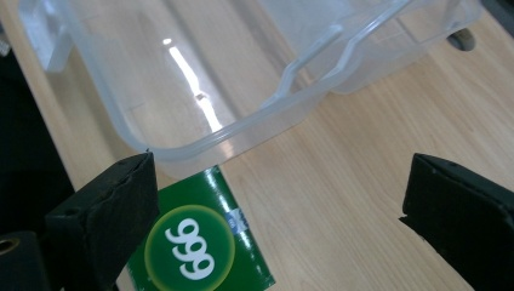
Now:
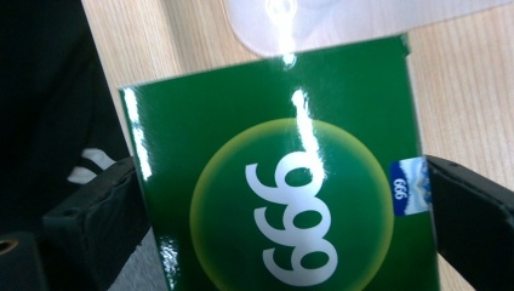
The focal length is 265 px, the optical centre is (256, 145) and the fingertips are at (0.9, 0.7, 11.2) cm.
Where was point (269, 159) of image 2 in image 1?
[175, 224]
